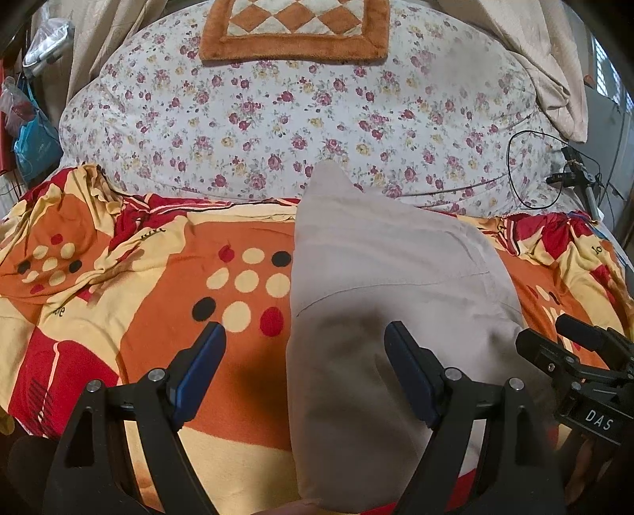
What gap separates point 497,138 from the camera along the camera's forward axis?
0.397m

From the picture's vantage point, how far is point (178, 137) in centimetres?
40.9

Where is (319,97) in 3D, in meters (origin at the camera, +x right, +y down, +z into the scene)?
(0.028, -0.313, 0.399)

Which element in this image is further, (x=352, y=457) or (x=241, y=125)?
(x=241, y=125)

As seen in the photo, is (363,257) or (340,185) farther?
(340,185)

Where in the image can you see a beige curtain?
(546,59)

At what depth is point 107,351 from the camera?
0.179m

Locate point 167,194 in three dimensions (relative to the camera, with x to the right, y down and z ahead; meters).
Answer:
(-0.285, -0.132, 0.435)

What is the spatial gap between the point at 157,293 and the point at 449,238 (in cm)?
32.9

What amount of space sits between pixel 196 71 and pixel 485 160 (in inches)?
25.98

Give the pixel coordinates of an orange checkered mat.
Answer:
(293, 31)

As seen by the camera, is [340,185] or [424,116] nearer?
[340,185]

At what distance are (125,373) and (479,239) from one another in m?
0.387

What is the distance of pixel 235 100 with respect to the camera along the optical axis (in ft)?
1.293

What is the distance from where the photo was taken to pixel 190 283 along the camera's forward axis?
0.859 feet

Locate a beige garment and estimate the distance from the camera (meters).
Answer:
(388, 277), 0.182 meters

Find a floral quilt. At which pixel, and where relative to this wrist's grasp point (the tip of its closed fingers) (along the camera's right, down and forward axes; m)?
(297, 118), offset (-0.014, -0.297, 0.273)

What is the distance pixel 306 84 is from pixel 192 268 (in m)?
0.397

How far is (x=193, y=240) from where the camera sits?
0.324m

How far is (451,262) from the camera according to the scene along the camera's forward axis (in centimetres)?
19.2

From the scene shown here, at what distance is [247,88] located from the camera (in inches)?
15.22
